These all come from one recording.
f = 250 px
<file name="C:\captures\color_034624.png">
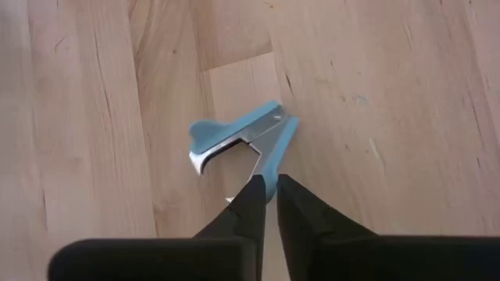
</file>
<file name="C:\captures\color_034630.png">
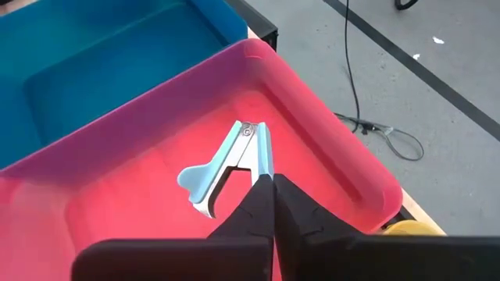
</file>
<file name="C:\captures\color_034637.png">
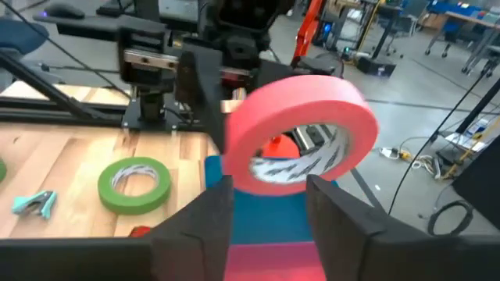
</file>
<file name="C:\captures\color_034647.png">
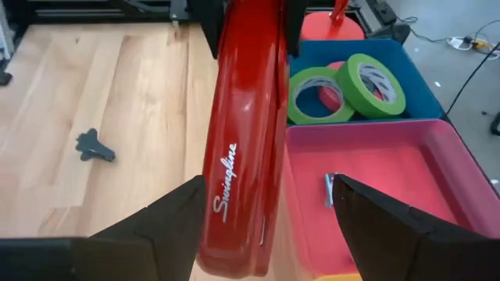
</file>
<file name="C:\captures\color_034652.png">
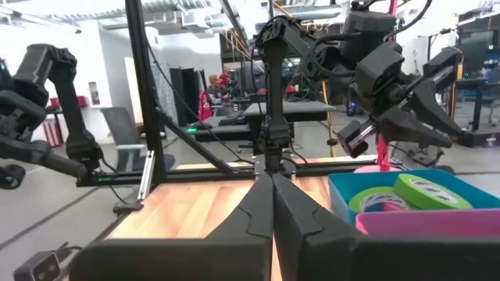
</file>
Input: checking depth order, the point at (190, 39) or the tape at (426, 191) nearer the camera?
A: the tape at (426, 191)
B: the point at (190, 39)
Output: A
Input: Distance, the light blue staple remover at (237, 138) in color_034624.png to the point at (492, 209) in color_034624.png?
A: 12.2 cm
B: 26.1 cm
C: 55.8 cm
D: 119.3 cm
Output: A
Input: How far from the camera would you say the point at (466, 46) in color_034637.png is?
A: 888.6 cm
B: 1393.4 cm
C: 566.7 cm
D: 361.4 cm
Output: C
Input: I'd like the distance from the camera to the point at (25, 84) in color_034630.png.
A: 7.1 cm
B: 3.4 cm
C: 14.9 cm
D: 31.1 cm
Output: D
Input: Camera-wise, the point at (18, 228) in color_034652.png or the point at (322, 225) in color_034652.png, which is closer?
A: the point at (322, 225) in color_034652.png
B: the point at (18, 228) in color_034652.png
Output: A
